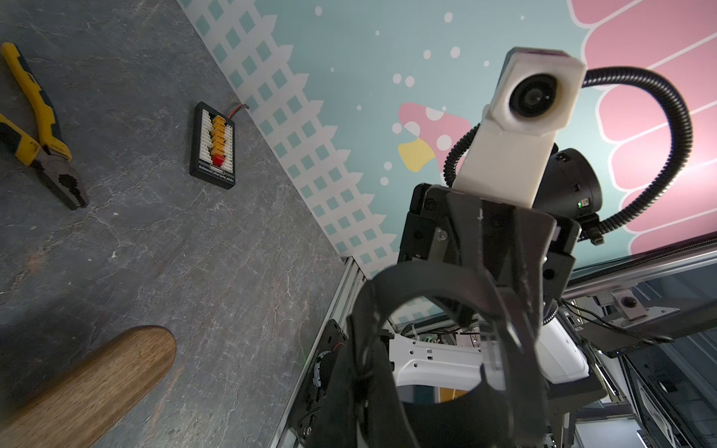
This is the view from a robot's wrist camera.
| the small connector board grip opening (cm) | 7.2 |
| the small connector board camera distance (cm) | 43.7 |
